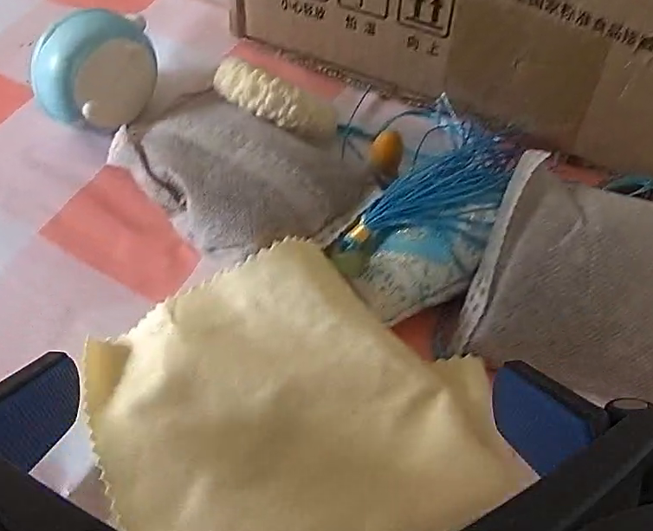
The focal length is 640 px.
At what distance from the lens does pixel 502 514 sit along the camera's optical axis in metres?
0.07

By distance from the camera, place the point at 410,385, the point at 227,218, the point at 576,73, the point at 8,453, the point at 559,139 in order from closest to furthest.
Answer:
the point at 8,453 → the point at 410,385 → the point at 227,218 → the point at 576,73 → the point at 559,139

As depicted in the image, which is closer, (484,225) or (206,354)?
(206,354)

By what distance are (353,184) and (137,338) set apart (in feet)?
0.27

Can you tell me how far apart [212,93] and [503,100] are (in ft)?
0.36

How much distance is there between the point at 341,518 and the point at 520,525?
86 millimetres

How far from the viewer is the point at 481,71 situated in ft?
0.75

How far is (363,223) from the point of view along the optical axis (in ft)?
0.63

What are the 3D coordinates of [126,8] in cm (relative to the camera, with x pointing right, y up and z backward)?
(-9.7, 12.5, -28.6)

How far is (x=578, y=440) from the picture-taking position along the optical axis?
0.327ft

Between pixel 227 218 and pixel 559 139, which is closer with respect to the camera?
pixel 227 218

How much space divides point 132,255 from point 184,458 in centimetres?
7.7

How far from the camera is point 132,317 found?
0.615 ft

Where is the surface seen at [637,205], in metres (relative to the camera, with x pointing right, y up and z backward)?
(0.098, 0.017, -0.185)

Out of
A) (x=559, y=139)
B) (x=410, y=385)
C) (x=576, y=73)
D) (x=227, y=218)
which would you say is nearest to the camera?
(x=410, y=385)

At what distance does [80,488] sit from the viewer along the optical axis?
0.15m

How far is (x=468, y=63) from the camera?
22.7 centimetres

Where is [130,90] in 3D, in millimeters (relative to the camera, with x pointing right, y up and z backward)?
(-69, 61, -213)

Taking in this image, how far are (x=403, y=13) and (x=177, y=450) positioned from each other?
16.8cm

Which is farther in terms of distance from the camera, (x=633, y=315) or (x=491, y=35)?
(x=491, y=35)

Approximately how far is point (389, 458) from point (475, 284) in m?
0.06

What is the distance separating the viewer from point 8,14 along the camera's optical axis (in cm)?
28.0

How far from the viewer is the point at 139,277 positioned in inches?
7.74
